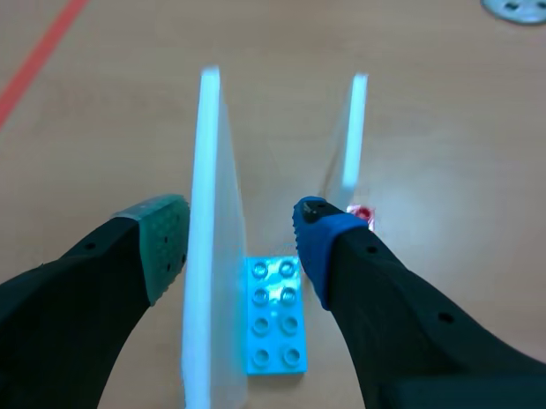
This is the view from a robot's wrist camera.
Pixel 494,266 vs pixel 332,147, which is nearer the lens? -> pixel 494,266
Guess how far pixel 31,97 is from the lens. -> 31.5 centimeters
At what distance from the camera does pixel 520,126 appear? -> 30.0 centimeters
30 centimeters: is pixel 33,263 farther than that from the camera? -> no
between pixel 156,315 and pixel 88,159 which is further from camera -> pixel 88,159
Please give distance of pixel 88,159 from pixel 156,315. -> 14.5 centimeters
